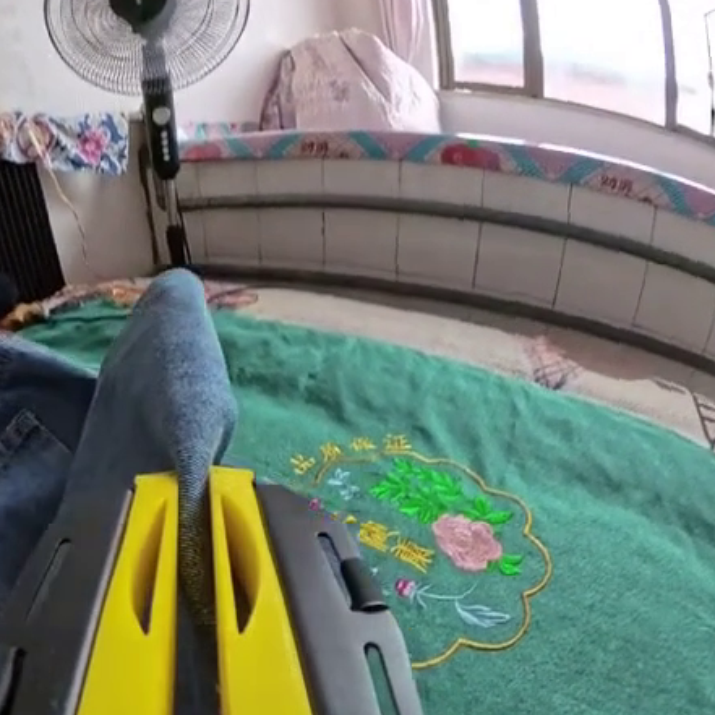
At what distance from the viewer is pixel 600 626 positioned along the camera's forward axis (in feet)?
1.454

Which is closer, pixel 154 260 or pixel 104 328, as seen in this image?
pixel 104 328

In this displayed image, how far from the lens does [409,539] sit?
554 mm

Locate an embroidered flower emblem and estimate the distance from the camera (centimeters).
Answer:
(425, 535), 56.3 centimeters

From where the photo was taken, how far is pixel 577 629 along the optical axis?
43.9 centimetres

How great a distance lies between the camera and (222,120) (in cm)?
279.3

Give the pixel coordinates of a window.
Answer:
[597, 18]

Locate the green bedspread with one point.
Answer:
[657,667]

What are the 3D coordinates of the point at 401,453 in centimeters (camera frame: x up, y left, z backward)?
(-14.4, -7.1, -71.5)

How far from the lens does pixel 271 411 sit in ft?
2.672

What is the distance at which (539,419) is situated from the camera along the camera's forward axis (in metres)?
0.814

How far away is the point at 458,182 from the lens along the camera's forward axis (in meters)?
1.770

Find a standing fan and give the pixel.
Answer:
[146,18]

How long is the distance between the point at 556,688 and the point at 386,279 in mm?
1751

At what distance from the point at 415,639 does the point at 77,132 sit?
2.112 metres

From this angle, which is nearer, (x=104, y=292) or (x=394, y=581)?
(x=394, y=581)

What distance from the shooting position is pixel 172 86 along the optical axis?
1.485m

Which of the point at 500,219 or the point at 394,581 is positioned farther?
the point at 500,219

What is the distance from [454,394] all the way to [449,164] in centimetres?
121.0

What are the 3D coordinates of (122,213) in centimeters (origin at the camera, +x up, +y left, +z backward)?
(73.4, 104.2, -195.4)

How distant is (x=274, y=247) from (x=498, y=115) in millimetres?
2981
